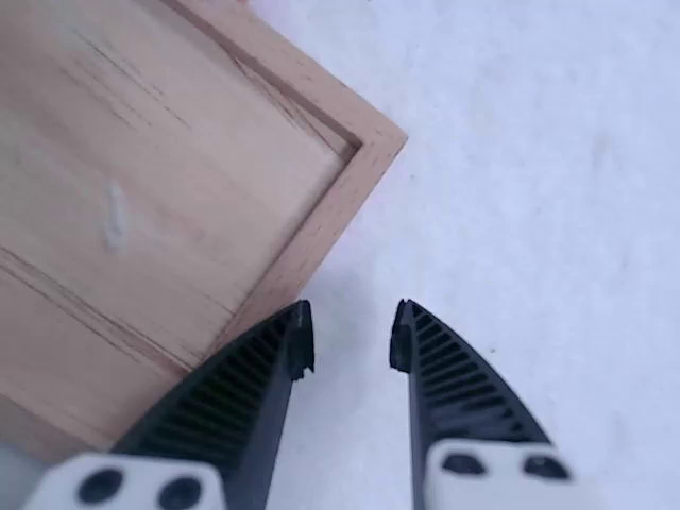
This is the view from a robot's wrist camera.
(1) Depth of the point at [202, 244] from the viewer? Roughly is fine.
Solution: Roughly 0.14 m.
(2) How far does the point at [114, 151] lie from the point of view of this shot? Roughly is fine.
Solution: Roughly 0.14 m.
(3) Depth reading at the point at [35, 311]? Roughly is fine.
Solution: Roughly 0.13 m.
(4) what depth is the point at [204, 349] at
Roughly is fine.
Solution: Roughly 0.14 m.
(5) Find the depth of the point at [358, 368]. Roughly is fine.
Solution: Roughly 0.14 m.
